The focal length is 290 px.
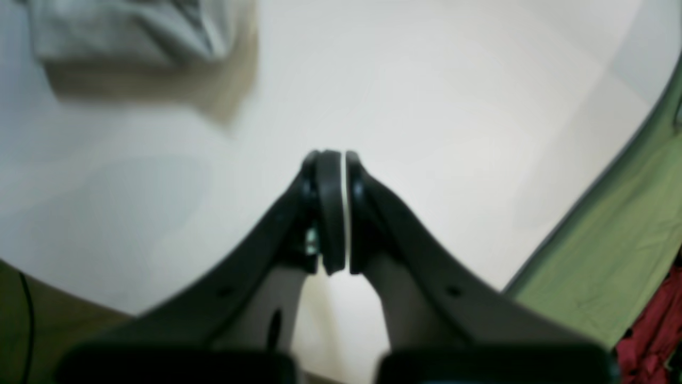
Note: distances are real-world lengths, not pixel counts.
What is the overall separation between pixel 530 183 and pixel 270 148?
23.9cm

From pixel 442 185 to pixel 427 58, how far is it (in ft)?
0.310

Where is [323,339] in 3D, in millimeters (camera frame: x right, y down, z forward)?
(-15, 120, 238)

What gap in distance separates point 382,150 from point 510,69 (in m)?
0.118

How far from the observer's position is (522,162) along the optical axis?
25.7 centimetres

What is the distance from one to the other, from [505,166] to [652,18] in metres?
0.198

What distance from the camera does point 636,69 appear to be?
27.4cm

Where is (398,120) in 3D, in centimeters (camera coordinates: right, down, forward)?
(3.8, -4.9, 19.7)

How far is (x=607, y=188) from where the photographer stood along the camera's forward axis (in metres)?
0.304

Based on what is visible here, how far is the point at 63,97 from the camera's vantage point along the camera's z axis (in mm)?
130

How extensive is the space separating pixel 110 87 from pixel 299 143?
3.73 inches

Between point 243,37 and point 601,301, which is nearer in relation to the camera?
point 243,37

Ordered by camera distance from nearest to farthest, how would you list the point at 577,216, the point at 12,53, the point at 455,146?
1. the point at 12,53
2. the point at 455,146
3. the point at 577,216

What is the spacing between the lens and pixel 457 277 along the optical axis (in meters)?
0.062

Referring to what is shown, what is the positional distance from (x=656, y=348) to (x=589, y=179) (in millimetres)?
456

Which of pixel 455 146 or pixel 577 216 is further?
pixel 577 216

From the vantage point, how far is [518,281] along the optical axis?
0.308m

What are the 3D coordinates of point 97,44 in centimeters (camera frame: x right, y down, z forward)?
(-10.9, -6.6, 12.8)

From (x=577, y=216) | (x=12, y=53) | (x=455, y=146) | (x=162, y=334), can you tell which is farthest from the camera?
(x=577, y=216)

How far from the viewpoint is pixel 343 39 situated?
0.544 feet

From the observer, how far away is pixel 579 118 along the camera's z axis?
10.46 inches

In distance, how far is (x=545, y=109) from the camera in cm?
24.6

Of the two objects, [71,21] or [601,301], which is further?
[601,301]
